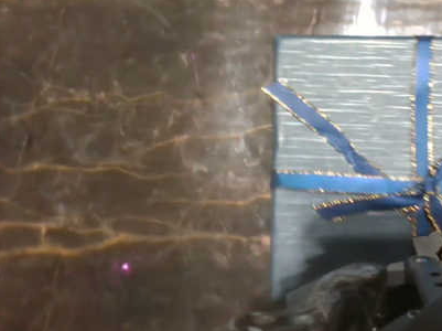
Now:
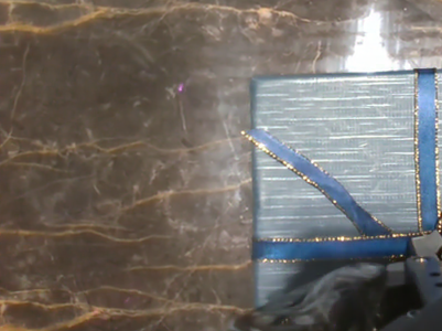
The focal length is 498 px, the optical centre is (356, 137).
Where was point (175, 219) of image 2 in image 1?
[189, 160]
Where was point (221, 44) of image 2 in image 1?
[229, 10]
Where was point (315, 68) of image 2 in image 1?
[311, 34]
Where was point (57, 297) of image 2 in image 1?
[88, 223]
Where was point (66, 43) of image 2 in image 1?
[96, 6]
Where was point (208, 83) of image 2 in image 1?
[218, 43]
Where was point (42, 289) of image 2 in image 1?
[76, 216]
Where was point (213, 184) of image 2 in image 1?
[221, 132]
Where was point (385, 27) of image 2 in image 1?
out of view
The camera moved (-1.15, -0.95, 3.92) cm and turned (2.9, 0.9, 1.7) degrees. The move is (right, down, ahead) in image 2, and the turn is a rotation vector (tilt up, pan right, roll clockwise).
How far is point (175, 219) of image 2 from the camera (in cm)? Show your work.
Same point in image 1: (189, 160)
Lens distortion: small
Corrected for the turn = (189, 160) rotated by (-2.9, -0.9, -1.7) degrees = (181, 191)
Parallax in y = 191 − 219 = -28 px
Pixels from centre = 191 − 137 = 54 px
Depth = (focal length × move down − pixels from centre × move ahead) / parallax = (498 × (-0.95) − 54 × 3.92) / (-28) = (-473.1 − 211.68) / (-28) = -684.78 / (-28) = 24.5 cm
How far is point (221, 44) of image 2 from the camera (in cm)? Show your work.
Same point in image 1: (229, 10)
Lens distortion: small
Corrected for the turn = (229, 10) rotated by (-2.9, -0.9, -1.7) degrees = (219, 40)
Parallax in y = 40 − 44 = -4 px, too small to triangulate
Depth ≈ 25.1 cm
